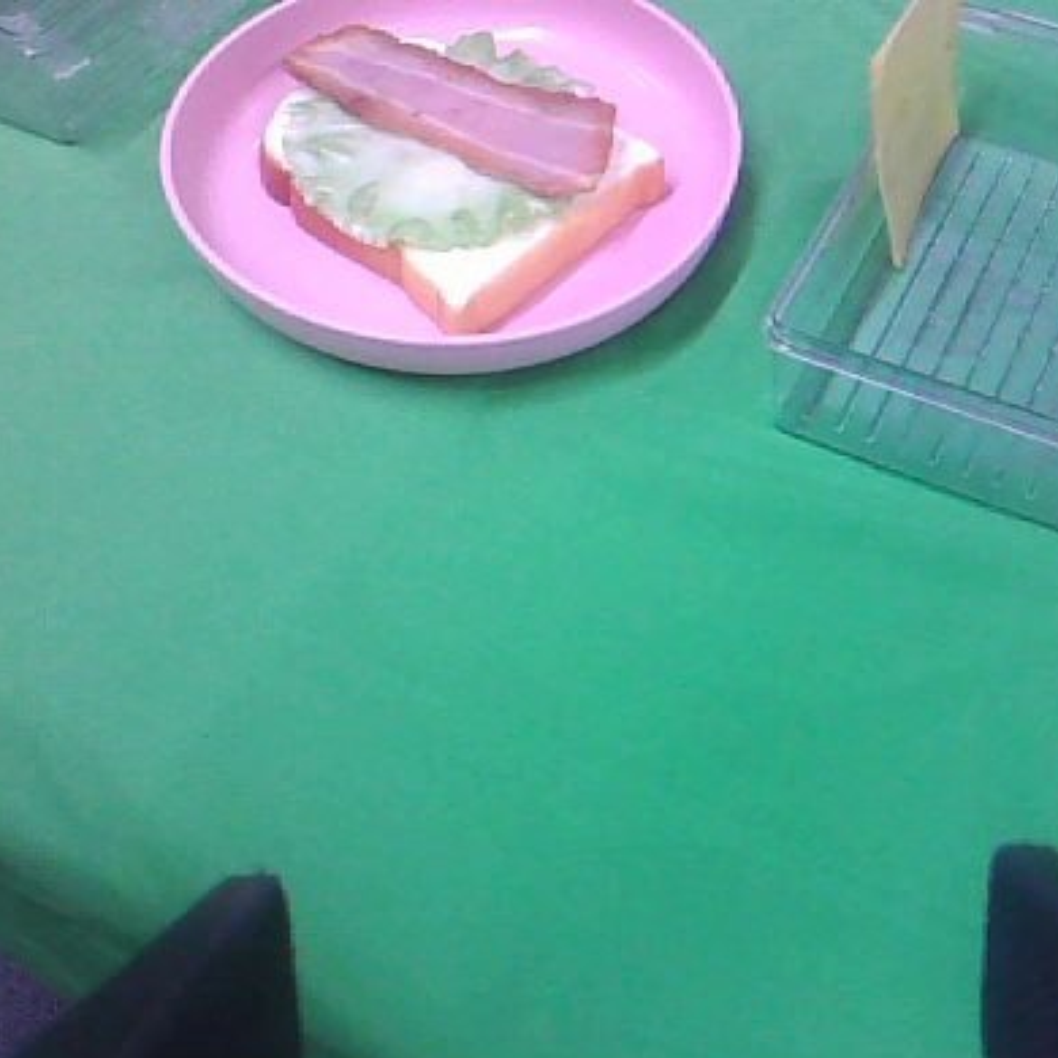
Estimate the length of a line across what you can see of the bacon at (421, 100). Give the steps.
Real size ≈ 12.9 cm
Endpoints: (289, 59), (608, 158)
Size in the image = √((608 - 289)² + (158 - 59)²) = 334 px
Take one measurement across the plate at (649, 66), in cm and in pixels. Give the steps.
Real size ≈ 19.7 cm
Endpoints: (164, 187), (733, 187)
Size in the image = 733 - 164 = 569 px
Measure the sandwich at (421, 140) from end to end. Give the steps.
Real size ≈ 13.5 cm
Endpoints: (296, 50), (582, 257)
Size in the image = √((582 - 296)² + (257 - 50)²) = 353 px
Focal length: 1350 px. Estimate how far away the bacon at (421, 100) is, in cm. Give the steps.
Distance = focal length × real size / size in the image = 1350 × 12.9 / 334 = 52.1 cm
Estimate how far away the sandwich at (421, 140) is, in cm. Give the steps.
Distance = focal length × real size / size in the image = 1350 × 13.5 / 353 = 51.6 cm
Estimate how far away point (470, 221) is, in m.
0.468
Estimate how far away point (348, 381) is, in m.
0.461
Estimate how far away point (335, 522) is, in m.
0.428
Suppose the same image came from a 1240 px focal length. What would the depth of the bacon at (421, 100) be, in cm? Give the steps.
Distance = focal length × real size / size in the image = 1240 × 12.9 / 334 = 47.9 cm
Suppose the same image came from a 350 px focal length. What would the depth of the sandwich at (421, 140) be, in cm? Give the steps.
Distance = focal length × real size / size in the image = 350 × 13.5 / 353 = 13.4 cm
